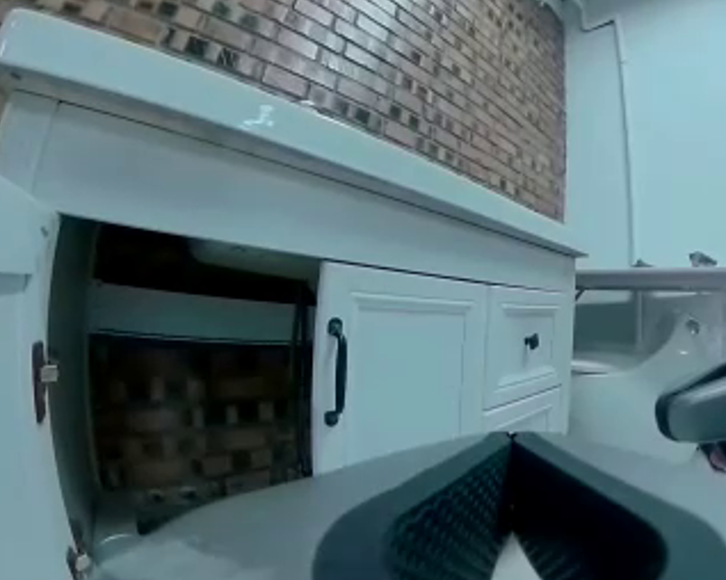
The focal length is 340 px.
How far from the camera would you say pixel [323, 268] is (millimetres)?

432 mm from the camera.

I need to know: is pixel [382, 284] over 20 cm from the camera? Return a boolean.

true

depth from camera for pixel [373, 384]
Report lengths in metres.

It's about 0.474 m away.

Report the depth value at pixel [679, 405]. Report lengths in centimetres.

Maybe 11.8 cm.

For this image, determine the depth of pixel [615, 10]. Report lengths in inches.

59.5 in, roughly.

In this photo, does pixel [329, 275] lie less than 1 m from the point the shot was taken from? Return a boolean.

true

